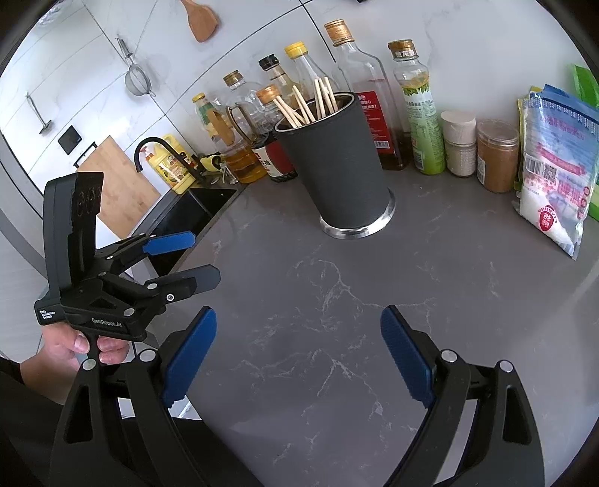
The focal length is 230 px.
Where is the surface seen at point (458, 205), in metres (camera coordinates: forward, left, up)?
(0.244, -0.211, 0.057)

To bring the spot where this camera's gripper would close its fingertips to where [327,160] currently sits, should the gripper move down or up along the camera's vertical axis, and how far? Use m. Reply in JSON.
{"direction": "up", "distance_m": 0.125}

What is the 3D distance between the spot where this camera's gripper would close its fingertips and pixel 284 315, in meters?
0.15

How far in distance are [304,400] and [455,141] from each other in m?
0.35

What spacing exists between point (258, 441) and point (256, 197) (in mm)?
448

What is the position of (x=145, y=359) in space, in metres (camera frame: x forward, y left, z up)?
(0.065, 0.057, -0.042)

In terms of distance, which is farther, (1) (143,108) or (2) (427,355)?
(1) (143,108)

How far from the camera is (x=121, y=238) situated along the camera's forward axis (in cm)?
70.9

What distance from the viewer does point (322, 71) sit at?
0.894ft

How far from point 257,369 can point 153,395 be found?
213 millimetres

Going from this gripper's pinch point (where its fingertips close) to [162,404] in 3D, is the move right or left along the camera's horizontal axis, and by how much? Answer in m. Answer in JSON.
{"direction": "left", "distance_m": 0.043}

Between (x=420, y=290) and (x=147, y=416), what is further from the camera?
(x=420, y=290)

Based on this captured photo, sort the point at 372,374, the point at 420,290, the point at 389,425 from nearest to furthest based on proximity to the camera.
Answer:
the point at 389,425
the point at 372,374
the point at 420,290

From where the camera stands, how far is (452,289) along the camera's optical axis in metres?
0.19

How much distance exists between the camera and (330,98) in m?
0.24

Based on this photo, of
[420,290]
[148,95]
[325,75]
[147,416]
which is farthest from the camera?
[148,95]

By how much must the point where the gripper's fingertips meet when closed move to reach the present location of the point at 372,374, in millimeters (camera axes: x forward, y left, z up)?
(55, -69, -81)

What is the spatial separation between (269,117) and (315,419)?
1.312ft

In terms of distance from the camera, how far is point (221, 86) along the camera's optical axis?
451 millimetres

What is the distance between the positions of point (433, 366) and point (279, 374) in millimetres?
201

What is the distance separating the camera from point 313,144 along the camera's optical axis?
207 mm

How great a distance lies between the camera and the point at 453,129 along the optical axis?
0.696ft

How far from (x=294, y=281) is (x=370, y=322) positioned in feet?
0.38

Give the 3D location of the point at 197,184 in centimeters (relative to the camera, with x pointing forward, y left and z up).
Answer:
(79.3, 37.6, 24.4)

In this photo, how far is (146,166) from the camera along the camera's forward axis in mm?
717

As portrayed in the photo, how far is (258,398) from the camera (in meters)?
0.21

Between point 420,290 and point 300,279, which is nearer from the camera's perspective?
point 420,290
